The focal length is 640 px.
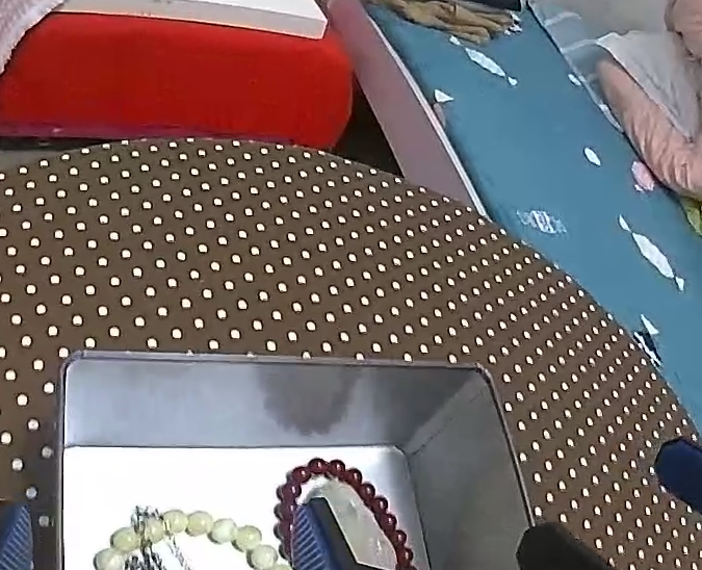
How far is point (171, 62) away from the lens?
1.164m

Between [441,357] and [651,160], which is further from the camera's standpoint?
[651,160]

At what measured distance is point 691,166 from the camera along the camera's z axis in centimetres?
126.8

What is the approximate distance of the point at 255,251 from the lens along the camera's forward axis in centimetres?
31.8

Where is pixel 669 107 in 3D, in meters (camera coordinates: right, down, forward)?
(0.768, -0.417, 1.343)

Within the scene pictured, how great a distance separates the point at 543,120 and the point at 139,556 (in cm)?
124.6

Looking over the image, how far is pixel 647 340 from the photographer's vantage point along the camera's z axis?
0.947 meters

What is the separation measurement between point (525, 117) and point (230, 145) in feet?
3.289

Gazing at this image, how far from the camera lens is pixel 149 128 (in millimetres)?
1263

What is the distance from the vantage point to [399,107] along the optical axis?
1.247 metres

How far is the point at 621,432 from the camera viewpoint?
347 mm

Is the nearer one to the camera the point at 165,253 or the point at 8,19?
the point at 165,253

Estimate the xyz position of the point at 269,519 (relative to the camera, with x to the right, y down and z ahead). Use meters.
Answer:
(-0.028, 0.088, 0.231)

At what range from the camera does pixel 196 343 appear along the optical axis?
0.888 feet

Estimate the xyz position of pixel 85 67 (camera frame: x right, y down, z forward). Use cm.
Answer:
(-47.6, -42.6, 109.8)

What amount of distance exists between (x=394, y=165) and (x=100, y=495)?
125.6cm

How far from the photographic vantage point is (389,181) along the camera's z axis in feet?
1.313

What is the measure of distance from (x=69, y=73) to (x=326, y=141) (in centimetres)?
60.2

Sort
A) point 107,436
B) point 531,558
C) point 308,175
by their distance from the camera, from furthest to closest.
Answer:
point 308,175
point 107,436
point 531,558

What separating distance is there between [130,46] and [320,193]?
925mm

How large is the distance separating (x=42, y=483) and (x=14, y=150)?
1.180 metres

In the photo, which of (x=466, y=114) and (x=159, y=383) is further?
(x=466, y=114)

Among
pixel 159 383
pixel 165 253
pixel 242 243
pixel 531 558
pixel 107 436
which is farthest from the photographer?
pixel 242 243
